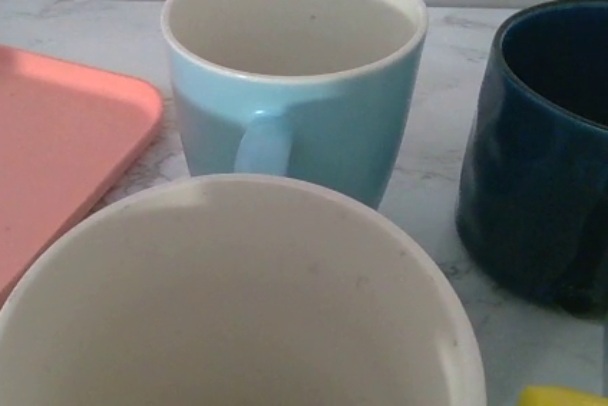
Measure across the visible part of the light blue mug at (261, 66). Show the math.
Real span ≈ 7.3 cm
Endpoints: (170, 50), (411, 93)
Apparent span = √((411 - 170)² + (93 - 50)²) = 245 px
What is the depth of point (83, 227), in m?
0.106
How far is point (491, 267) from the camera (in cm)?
21.6
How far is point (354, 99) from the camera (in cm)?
15.3
